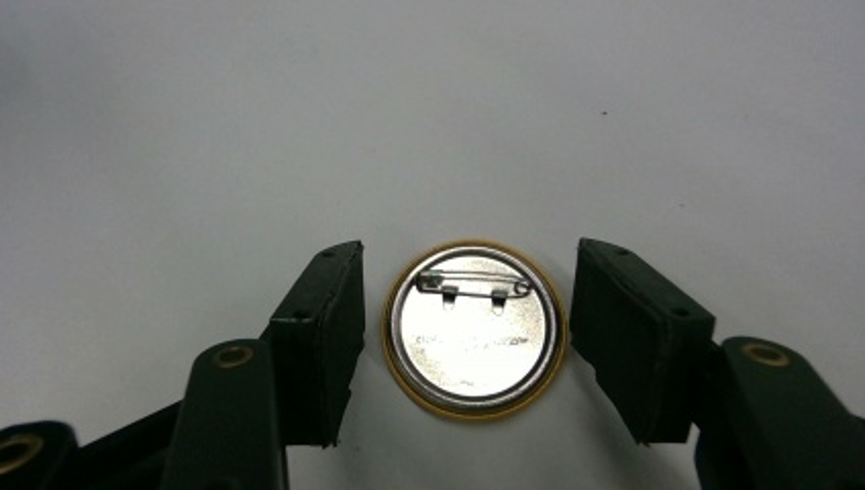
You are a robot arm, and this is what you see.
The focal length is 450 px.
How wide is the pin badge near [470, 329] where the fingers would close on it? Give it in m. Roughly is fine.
0.04
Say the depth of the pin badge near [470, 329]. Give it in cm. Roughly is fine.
11
